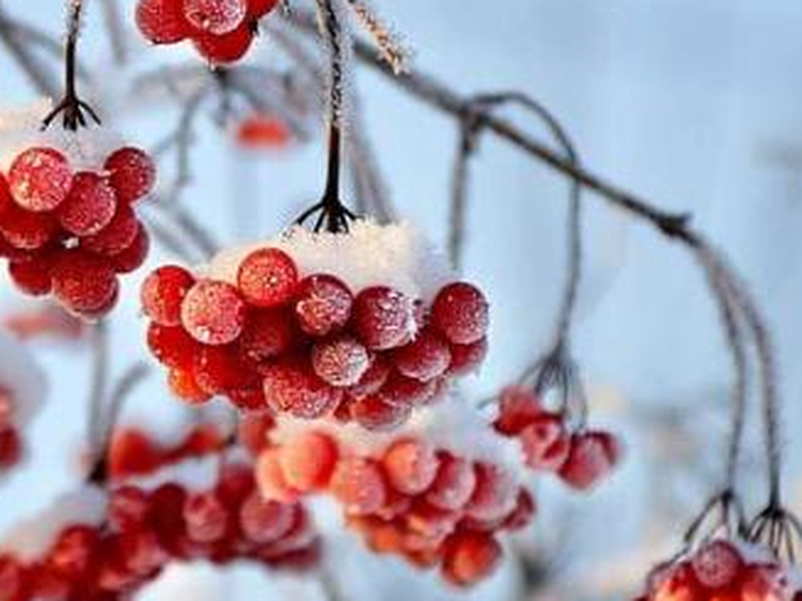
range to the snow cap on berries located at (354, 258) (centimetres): 39.7
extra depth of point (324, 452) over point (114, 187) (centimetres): 7.6
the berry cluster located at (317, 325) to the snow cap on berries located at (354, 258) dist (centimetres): 1.4
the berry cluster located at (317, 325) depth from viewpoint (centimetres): 38.9
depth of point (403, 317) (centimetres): 39.0
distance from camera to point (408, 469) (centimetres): 45.8
